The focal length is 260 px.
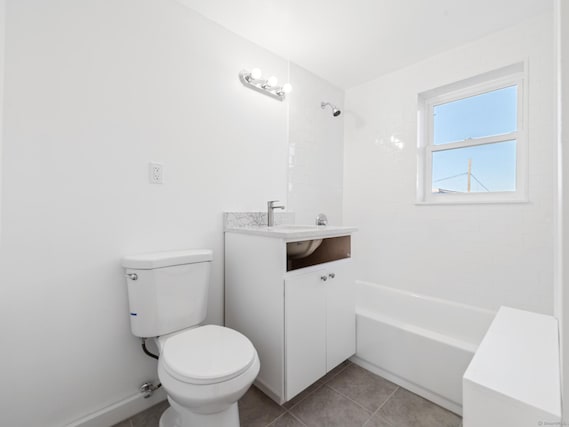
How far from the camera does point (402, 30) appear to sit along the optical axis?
183cm

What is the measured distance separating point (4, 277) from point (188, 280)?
725mm

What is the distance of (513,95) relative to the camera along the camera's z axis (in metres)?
1.93

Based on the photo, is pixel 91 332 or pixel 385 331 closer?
pixel 91 332

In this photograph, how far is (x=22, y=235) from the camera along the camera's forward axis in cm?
104

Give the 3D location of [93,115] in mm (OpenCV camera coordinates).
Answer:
(-929, -475, 1225)

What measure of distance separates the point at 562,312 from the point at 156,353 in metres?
1.60

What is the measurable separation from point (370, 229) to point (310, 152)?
91cm

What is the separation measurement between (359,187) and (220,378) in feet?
6.84

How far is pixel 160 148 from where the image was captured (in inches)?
56.9

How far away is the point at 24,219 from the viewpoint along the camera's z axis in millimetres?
1048

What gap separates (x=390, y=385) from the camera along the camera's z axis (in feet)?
5.53

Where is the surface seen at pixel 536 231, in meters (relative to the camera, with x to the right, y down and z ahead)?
(1.58, 0.11, 1.74)

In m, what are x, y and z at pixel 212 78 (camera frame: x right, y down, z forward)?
(-0.47, -0.87, 1.68)

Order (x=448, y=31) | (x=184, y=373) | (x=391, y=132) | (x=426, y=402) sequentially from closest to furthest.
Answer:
1. (x=184, y=373)
2. (x=426, y=402)
3. (x=448, y=31)
4. (x=391, y=132)

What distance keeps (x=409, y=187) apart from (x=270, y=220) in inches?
49.1

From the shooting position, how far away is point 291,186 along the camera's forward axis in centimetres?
218

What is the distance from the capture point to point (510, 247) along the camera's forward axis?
182 cm

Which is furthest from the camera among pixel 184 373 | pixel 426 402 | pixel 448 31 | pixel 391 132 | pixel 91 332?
pixel 391 132

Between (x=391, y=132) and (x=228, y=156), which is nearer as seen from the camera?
(x=228, y=156)

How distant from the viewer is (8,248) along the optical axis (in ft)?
3.32

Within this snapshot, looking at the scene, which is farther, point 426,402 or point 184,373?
point 426,402

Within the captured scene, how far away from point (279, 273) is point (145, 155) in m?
0.96
